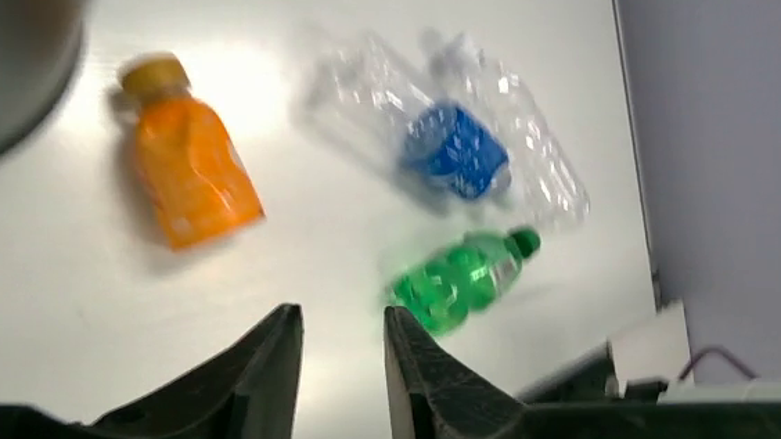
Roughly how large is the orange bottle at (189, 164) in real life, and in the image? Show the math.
Physical size: about 11.4 cm
Edges: (144, 58), (219, 234)
Size in pixels = sqrt((219 - 144)^2 + (234 - 58)^2) = 191 px
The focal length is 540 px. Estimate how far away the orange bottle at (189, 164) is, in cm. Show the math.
Distance = focal length * physical size / size in pixels = 540 * 11.4 / 191 = 32.2 cm
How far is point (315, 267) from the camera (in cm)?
42.3
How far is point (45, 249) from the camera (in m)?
0.32
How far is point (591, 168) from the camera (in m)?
0.65
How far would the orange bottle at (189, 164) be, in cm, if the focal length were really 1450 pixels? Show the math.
Distance = focal length * physical size / size in pixels = 1450 * 11.4 / 191 = 86.5 cm
